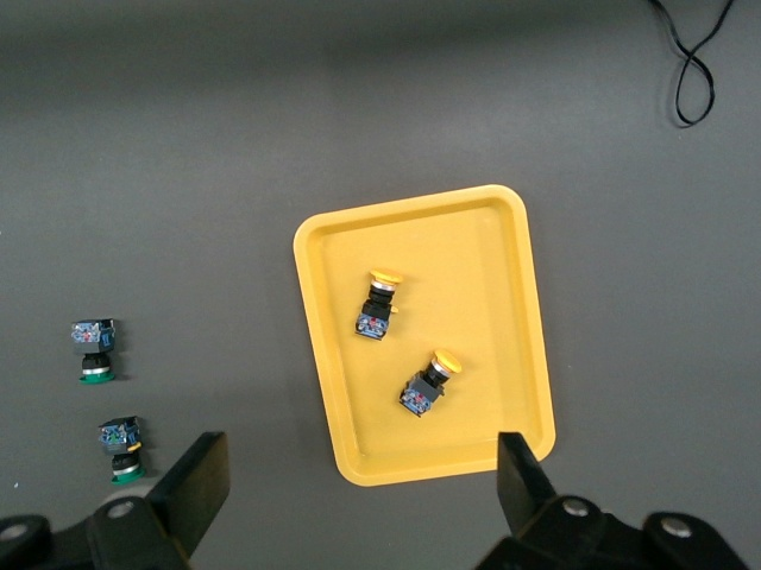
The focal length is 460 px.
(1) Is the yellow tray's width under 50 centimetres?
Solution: Yes.
